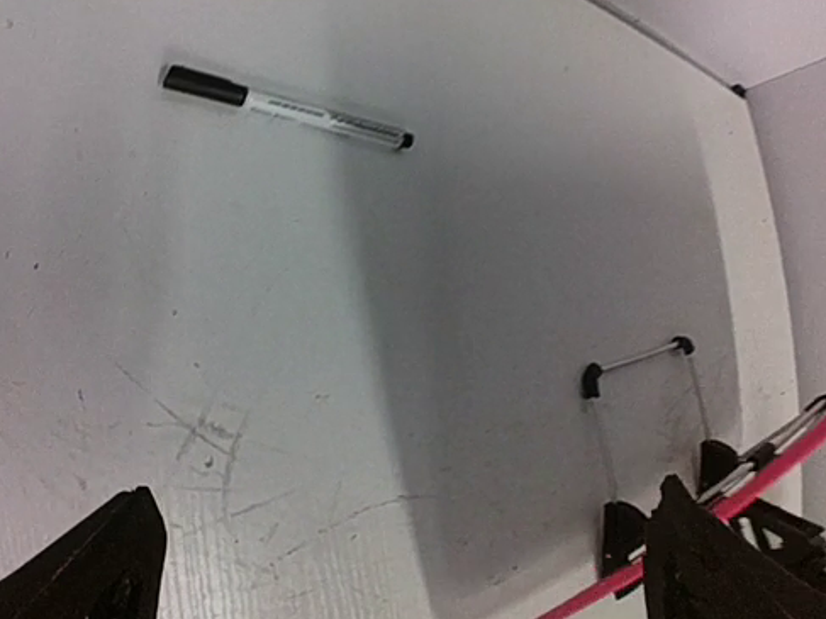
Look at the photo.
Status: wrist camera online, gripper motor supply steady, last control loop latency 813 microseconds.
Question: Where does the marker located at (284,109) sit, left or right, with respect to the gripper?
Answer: left

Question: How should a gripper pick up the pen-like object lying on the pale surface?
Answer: Close the jaws gently across the middle of its barrel, then lift straight up.

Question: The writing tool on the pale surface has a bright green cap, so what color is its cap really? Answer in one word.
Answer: Black

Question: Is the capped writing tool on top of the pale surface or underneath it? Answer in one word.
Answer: On

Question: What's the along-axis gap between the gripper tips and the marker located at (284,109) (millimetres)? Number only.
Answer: 228

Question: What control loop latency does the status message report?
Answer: 813 microseconds

